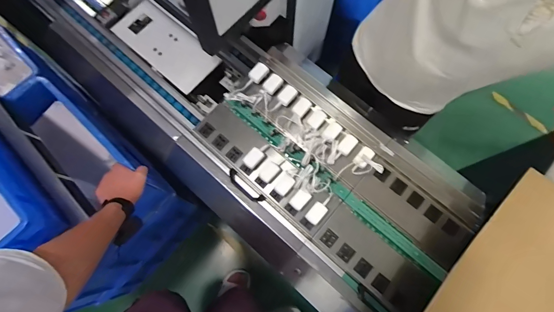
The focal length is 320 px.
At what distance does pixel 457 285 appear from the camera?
2.364ft

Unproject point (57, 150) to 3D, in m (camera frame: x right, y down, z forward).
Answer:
(-0.656, -0.017, 0.942)

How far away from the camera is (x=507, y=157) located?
104.8cm

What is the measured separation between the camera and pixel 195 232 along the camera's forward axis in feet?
4.872

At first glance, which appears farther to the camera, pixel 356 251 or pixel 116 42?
pixel 116 42

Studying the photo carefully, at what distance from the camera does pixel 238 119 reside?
0.981m

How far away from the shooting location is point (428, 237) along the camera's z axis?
89.8cm

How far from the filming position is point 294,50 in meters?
1.298

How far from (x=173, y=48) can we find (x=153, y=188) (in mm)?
505

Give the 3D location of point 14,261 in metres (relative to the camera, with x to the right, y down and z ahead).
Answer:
(-0.333, 0.134, 0.401)

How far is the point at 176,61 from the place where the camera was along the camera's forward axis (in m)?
1.110

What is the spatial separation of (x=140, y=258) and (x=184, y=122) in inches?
22.76

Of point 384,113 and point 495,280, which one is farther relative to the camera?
point 384,113

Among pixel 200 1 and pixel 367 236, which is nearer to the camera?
pixel 200 1

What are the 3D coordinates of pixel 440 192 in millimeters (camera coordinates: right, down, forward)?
(539, 121, 1041)

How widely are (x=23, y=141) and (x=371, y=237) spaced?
96.6 cm

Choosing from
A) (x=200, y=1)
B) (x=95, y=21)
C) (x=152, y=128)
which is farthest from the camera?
(x=95, y=21)

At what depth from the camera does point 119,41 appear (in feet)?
3.625

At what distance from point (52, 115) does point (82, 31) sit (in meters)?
0.389

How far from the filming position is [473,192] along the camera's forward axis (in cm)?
120.7

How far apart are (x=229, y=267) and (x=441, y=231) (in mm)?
1002

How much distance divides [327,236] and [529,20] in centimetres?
65.4

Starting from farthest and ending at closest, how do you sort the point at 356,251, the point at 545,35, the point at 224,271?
the point at 224,271 > the point at 356,251 > the point at 545,35
